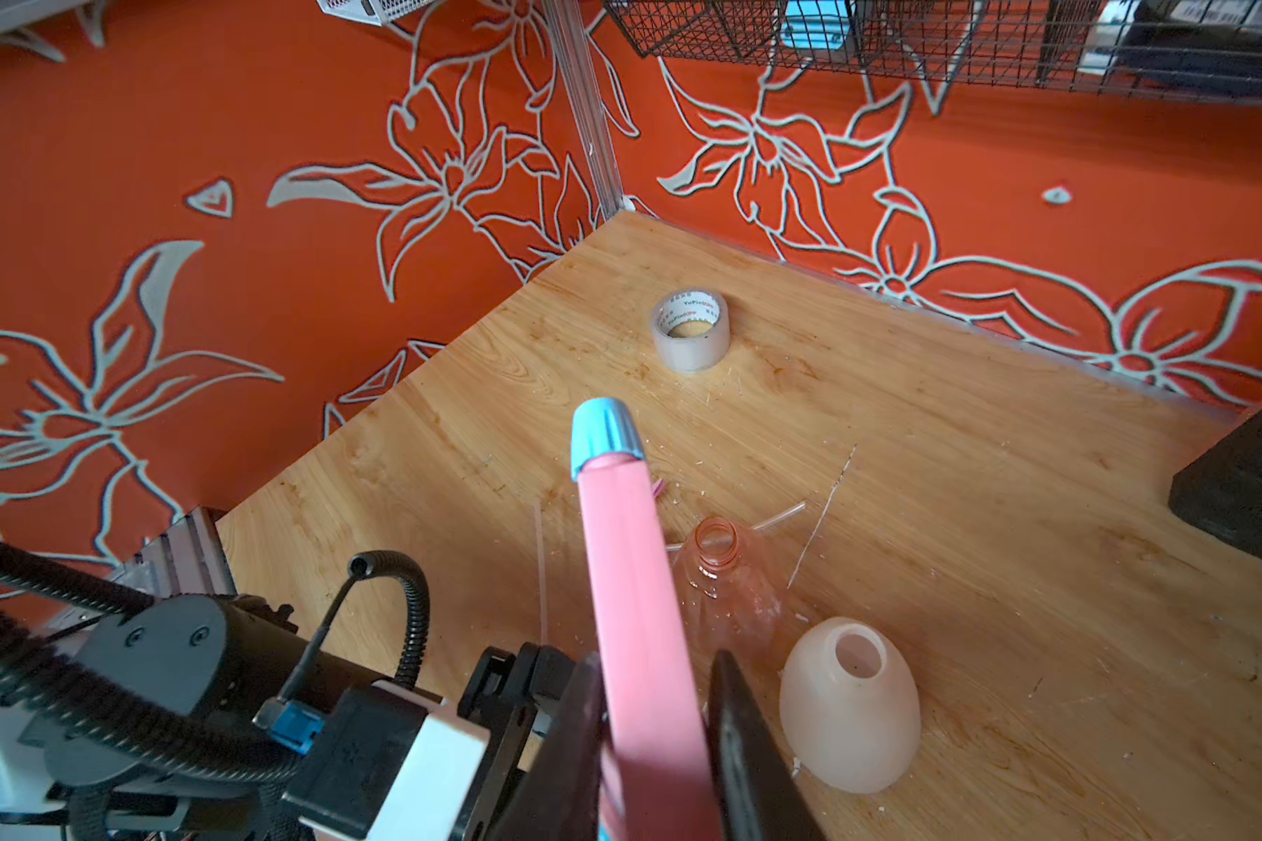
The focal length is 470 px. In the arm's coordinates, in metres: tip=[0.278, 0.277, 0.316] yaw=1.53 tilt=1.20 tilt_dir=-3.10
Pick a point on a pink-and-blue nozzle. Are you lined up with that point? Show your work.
Pink-and-blue nozzle: pixel (625, 555)
Where the gripper would land if lowered straight down: (661, 678)
Gap right in the image ~ -0.004 m
Gap up in the image ~ 0.014 m
Image right, in the arm's axes = (cos(yaw), sin(yaw)) = (cos(1.53), sin(1.53)) = (0.041, 0.999)
Image up, in the arm's axes = (-sin(yaw), cos(yaw)) = (-0.999, 0.041)
Move = gap right * image right + gap up * image up = -0.004 * (0.041, 0.999) + 0.014 * (-0.999, 0.041) = (-0.014, -0.003) m
Goal = tip + move = (0.278, 0.277) + (-0.014, -0.003) = (0.264, 0.274) m
Length of the move = sqrt((-0.014)**2 + (-0.003)**2) = 0.014 m
Lined up (within 0.02 m)? 0.014 < 0.02, so yes
